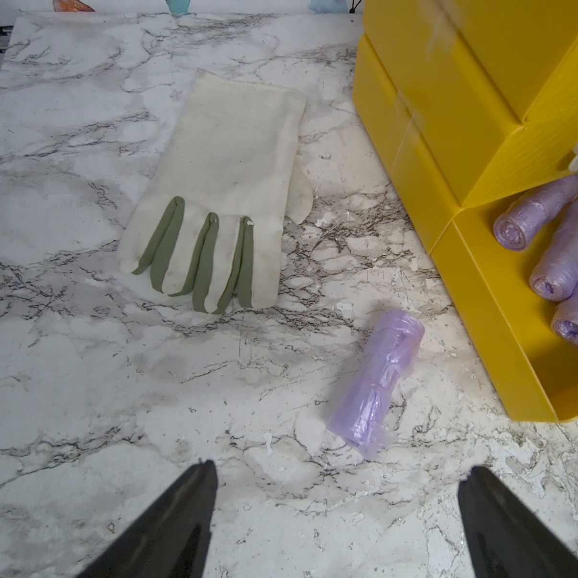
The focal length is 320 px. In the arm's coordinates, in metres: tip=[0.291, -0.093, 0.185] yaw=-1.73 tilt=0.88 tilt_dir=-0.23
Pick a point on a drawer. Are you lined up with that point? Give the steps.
Drawer: at (563, 55)
Where the gripper would land, going straight down: (314, 456)
Offset right in the image ≈ 0.102 m
Offset up in the image ≈ 0.161 m
Image right, in the arm's axes = (cos(yaw), sin(yaw)) = (cos(-1.73), sin(-1.73)) = (-0.159, -0.987)
Image up, in the arm's axes = (-sin(yaw), cos(yaw)) = (0.987, -0.159)
Move = offset right * image right + offset up * image up = 0.102 * (-0.159, -0.987) + 0.161 * (0.987, -0.159) = (0.143, -0.126) m
New position = tip + move = (0.291, -0.093) + (0.143, -0.126) = (0.434, -0.219) m
Distance to move = sqrt(0.143^2 + (-0.126)^2) = 0.191 m
Lined up (within 0.02 m)? 0.191 >= 0.02, so no
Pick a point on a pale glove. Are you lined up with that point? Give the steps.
Pale glove: at (203, 231)
Where the gripper would land, going straight down: (314, 456)
Offset right in the image ≈ -0.109 m
Offset up in the image ≈ 0.178 m
Image right, in the arm's axes = (cos(yaw), sin(yaw)) = (cos(-1.73), sin(-1.73)) = (-0.159, -0.987)
Image up, in the arm's axes = (-sin(yaw), cos(yaw)) = (0.987, -0.159)
Move = offset right * image right + offset up * image up = -0.109 * (-0.159, -0.987) + 0.178 * (0.987, -0.159) = (0.193, 0.079) m
New position = tip + move = (0.291, -0.093) + (0.193, 0.079) = (0.484, -0.014) m
Distance to move = sqrt(0.193^2 + 0.079^2) = 0.209 m
Lined up (within 0.02 m)? 0.209 >= 0.02, so no
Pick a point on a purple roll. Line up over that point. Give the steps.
Purple roll: at (357, 420)
Where the gripper would land, going straight down: (314, 456)
Offset right in the image ≈ 0.029 m
Offset up in the image ≈ 0.023 m
Image right, in the arm's axes = (cos(yaw), sin(yaw)) = (cos(-1.73), sin(-1.73)) = (-0.159, -0.987)
Image up, in the arm's axes = (-sin(yaw), cos(yaw)) = (0.987, -0.159)
Move = offset right * image right + offset up * image up = 0.029 * (-0.159, -0.987) + 0.023 * (0.987, -0.159) = (0.018, -0.032) m
New position = tip + move = (0.291, -0.093) + (0.018, -0.032) = (0.309, -0.125) m
Distance to move = sqrt(0.018^2 + (-0.032)^2) = 0.037 m
Lined up before moving (within 0.02 m)? 0.037 >= 0.02, so no
